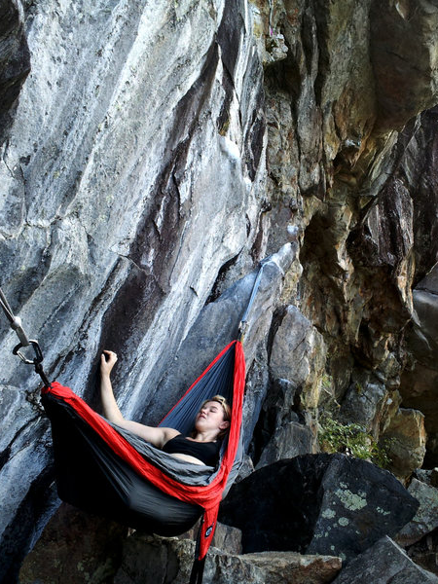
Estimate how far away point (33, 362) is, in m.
2.348
